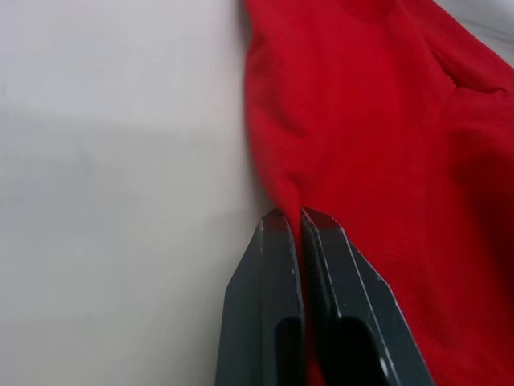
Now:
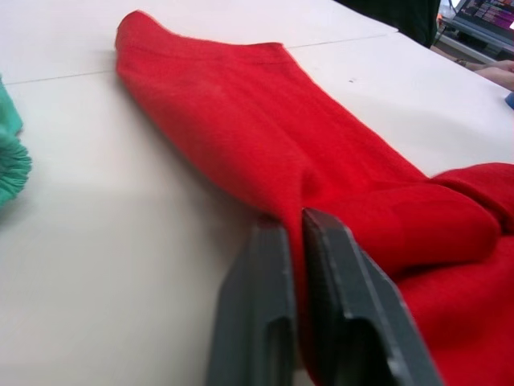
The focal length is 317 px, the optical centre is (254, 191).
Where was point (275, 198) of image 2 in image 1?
moved
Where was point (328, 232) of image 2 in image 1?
on the gripper
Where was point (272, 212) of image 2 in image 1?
on the gripper
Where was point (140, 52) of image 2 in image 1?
out of view
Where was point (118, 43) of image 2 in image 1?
out of view
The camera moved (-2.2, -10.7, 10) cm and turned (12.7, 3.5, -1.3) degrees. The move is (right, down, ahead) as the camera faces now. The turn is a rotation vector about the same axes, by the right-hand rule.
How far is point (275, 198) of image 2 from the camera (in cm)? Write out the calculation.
In image 1: it moved, so can't triangulate
Depth: about 8.8 cm
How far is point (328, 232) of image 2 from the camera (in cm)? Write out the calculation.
In image 1: it moves with the camera, so can't triangulate
Depth: about 7.1 cm
